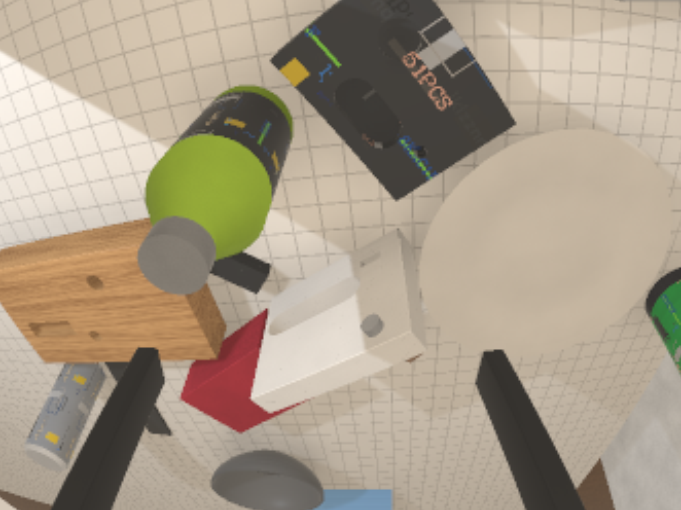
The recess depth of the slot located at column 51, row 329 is 0.4 inches.
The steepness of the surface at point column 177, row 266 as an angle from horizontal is 0°.
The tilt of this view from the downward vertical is 37°.
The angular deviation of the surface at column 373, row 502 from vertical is 2°.
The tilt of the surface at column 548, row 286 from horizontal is 0°.
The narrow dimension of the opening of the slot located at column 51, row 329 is 0.8 inches.
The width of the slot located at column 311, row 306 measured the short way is 1.0 inches.
